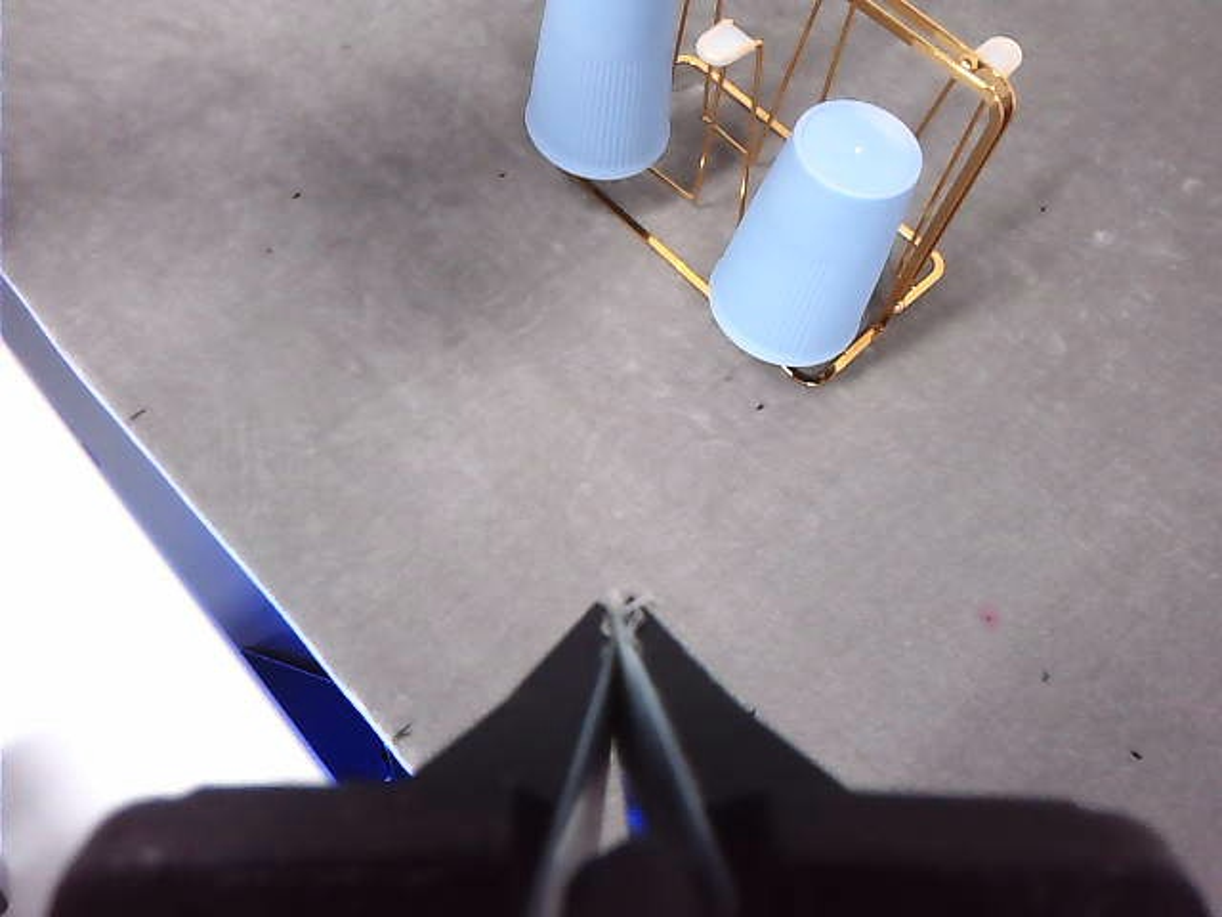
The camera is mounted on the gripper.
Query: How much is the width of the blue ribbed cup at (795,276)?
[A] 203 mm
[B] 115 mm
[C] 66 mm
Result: [C]
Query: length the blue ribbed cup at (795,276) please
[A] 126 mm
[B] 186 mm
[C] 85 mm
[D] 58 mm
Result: [A]
